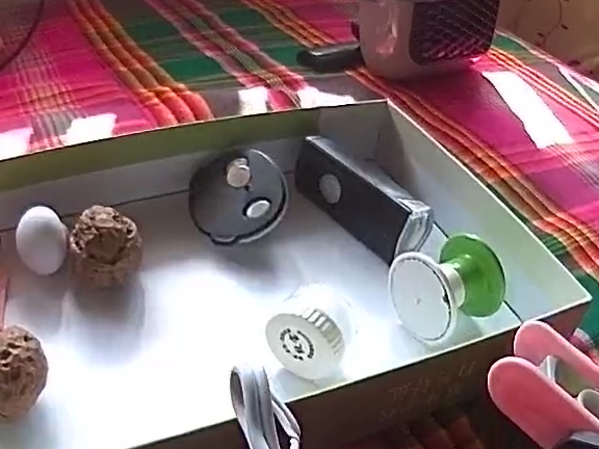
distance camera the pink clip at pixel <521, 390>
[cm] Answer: 14.6 cm or so.
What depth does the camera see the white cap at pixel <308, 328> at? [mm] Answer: The depth is 202 mm.
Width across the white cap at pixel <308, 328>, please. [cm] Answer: It's about 2.7 cm across.
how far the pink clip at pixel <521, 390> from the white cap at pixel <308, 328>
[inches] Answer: Around 3.0 in.
